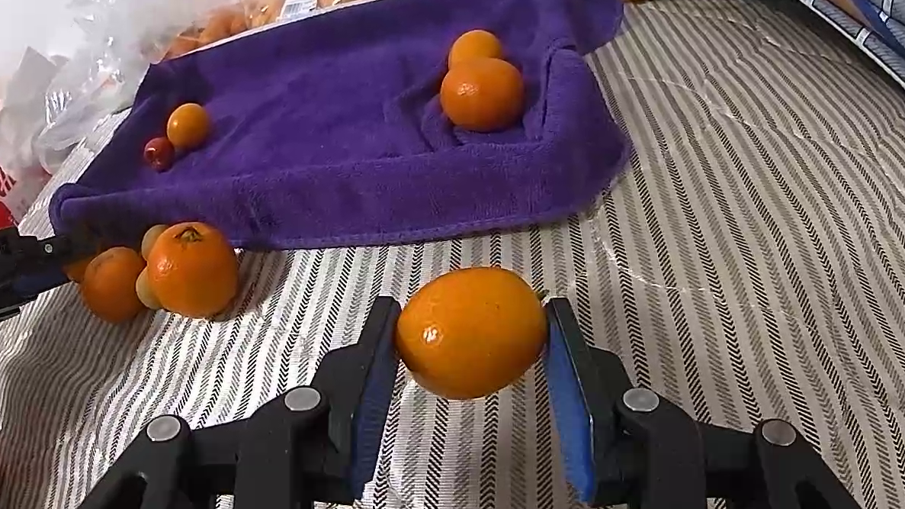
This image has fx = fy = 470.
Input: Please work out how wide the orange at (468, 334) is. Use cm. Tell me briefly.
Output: About 3.4 cm.
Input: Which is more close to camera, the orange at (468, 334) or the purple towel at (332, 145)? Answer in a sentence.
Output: The closer one is the orange.
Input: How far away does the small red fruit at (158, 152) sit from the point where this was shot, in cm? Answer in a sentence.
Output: It's 28.2 cm away.
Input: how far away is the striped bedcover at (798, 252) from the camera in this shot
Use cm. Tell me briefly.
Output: 14.5 cm, roughly.
